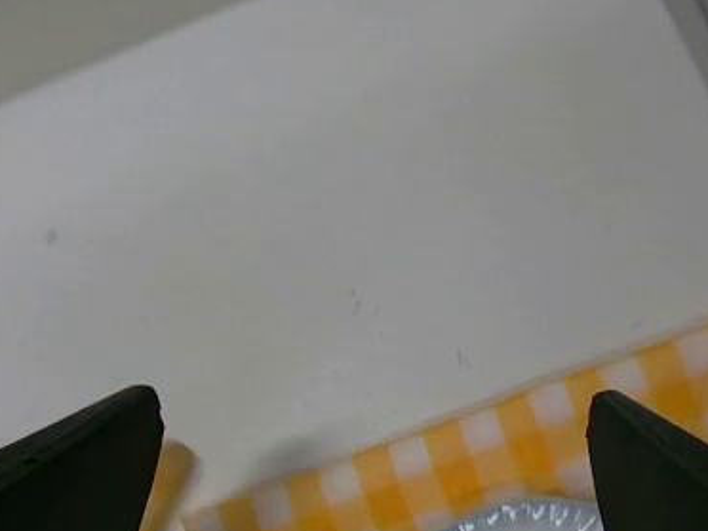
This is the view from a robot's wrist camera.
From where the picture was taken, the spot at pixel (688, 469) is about 9.5 centimetres away.
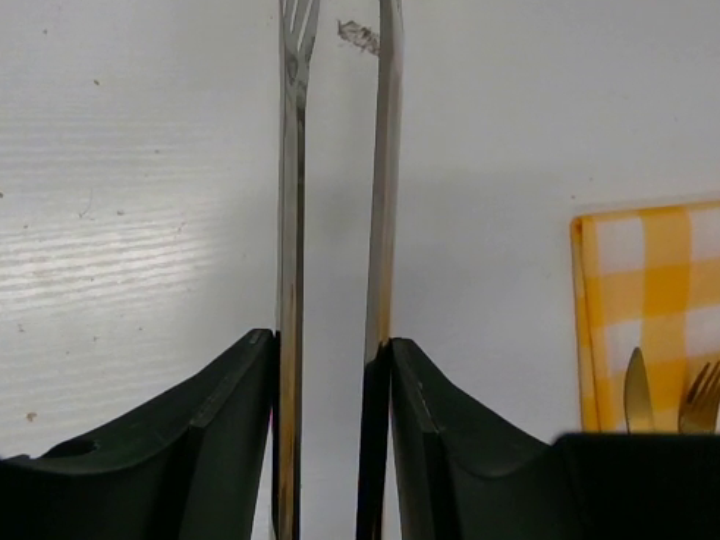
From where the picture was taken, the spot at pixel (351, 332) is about 26.9 centimetres away.
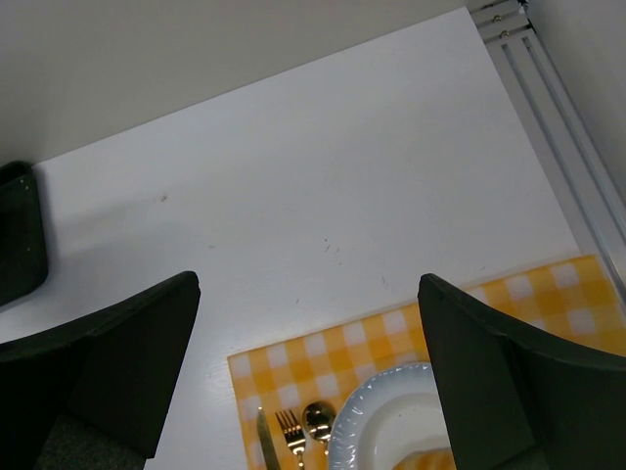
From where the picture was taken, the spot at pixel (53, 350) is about 7.4 centimetres away.
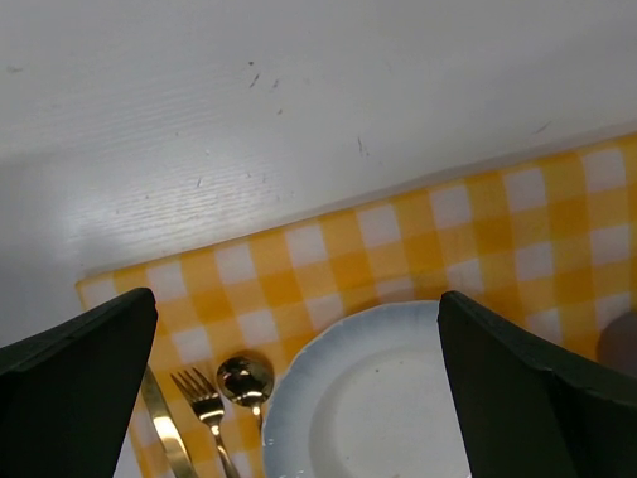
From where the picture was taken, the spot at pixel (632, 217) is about 32.2 centimetres away.
